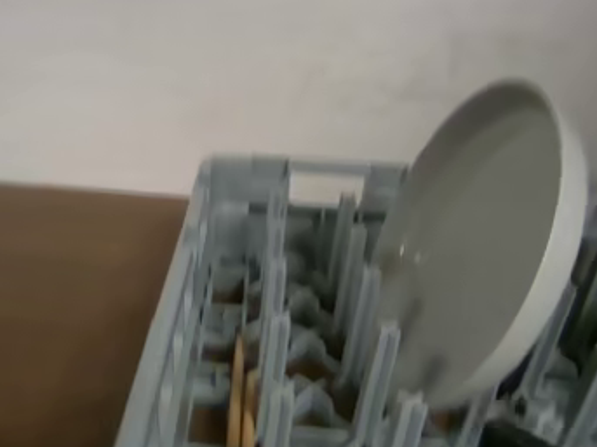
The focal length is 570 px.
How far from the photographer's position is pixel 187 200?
0.629 meters

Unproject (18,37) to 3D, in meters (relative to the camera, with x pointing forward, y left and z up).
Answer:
(0.561, 0.295, 0.198)

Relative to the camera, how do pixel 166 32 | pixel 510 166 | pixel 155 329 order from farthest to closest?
pixel 166 32 → pixel 510 166 → pixel 155 329

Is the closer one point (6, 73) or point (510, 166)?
point (510, 166)

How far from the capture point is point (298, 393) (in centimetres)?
34.1

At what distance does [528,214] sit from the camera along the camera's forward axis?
0.292 metres

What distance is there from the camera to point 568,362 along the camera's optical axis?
41.0 cm

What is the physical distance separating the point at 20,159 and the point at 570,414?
57.5cm

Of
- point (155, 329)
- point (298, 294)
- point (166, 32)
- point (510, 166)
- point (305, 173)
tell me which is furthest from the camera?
point (166, 32)

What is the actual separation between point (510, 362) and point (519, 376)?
0.139m

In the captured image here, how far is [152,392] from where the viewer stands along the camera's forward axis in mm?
212

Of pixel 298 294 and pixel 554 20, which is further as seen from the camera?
pixel 554 20

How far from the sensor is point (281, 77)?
58.9cm

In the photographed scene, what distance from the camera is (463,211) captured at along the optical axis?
1.204ft

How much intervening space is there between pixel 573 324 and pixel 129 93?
0.458m

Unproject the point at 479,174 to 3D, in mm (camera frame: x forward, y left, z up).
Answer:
(356, -104, 28)

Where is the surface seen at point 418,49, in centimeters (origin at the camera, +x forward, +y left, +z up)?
(58.4, -11.4, 17.0)

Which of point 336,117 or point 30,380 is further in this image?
point 336,117

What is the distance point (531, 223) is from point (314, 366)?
0.168m

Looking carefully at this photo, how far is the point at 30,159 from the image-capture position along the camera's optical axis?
2.013 feet

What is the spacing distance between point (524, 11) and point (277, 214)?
32.6 centimetres

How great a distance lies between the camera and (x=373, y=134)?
0.617 meters

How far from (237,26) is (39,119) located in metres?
0.241
